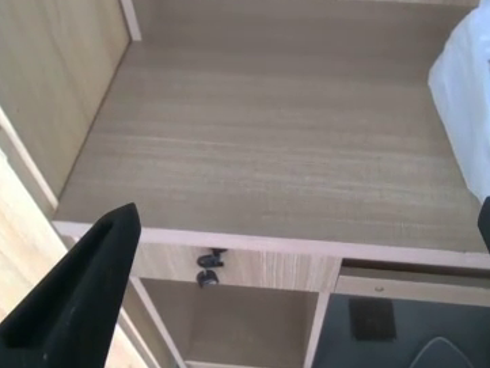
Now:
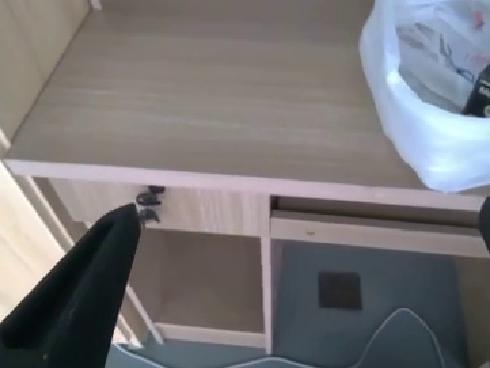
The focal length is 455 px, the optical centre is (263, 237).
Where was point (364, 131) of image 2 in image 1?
[445, 185]
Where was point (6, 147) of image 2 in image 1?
[54, 207]
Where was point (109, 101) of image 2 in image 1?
[162, 150]
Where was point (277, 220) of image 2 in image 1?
[345, 278]
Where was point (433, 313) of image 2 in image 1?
[470, 342]
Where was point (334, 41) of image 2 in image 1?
[398, 78]
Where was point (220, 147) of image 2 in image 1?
[291, 205]
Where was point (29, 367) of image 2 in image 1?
on the gripper
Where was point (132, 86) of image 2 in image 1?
[185, 132]
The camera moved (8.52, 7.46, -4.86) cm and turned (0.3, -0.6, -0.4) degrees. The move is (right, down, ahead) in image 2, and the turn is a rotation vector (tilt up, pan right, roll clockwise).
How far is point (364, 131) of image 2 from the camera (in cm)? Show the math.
Same point in image 1: (445, 185)
Lens distortion: small
Corrected for the turn = (445, 185) rotated by (-0.3, 0.6, 0.4) degrees = (451, 188)
Parallax in x = 451 − 364 = 87 px
Pixels from centre = 451 − 263 = 188 px
Depth = (focal length × move right − pixels from centre × move ahead) / parallax = (455 × 8.52 − 188 × (-4.86)) / 87 = (3876.6 − (-913.68)) / 87 = 4790.28 / 87 = 55.1 cm
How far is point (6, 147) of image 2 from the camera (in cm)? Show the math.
Same point in image 1: (54, 207)
Lens distortion: small
Corrected for the turn = (54, 207) rotated by (-0.3, 0.6, 0.4) degrees = (60, 208)
Parallax in y = 208 − 147 = 61 px
Pixels from centre = 208 − 237 = -29 px
Depth = (focal length × move down − pixels from centre × move ahead) / parallax = (455 × 7.46 − (-29) × (-4.86)) / 61 = (3394.3 − 140.94) / 61 = 3253.36 / 61 = 53.3 cm
